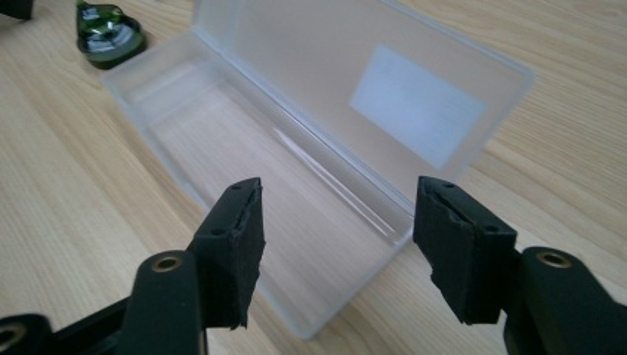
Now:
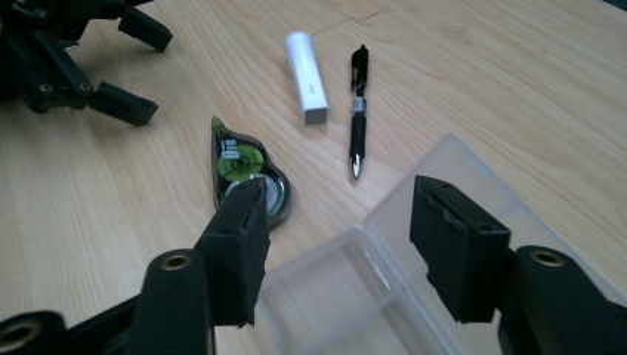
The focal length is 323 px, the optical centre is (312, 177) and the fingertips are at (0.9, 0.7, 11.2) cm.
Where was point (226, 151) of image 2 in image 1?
[88, 15]
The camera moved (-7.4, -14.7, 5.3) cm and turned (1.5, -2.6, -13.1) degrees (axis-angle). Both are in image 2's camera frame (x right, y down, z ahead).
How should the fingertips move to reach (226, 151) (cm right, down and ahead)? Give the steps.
Match in image 1: (88, 15)
Lens distortion: small
Corrected for the turn = (88, 15) rotated by (-1.5, 2.6, 13.1) degrees = (151, -13)
Parallax in y = -13 − 151 = -164 px
Pixels from centre = -13 − 177 = -190 px
Depth = (focal length × move down − pixels from centre × move ahead) ÷ parallax = (323 × (-14.7) − (-190) × 5.3) ÷ (-164) = (-4748.1 − (-1007)) ÷ (-164) = -3741.1 ÷ (-164) = 22.8 cm
Right of the camera = (x − centre x) × depth ÷ focal length = (226 − 312) × 22.8 ÷ 323 = -6.1 cm
Down from the camera = (y − centre y) × depth ÷ focal length = (151 − 177) × 22.8 ÷ 323 = -1.8 cm
From the fingertips = (right, down, depth) − fingertips = (-6.1, -1.8, 22.8) − (0.9, 0.7, 11.2) = (-7.0, -2.5, 11.6) cm
Between the fingers? no
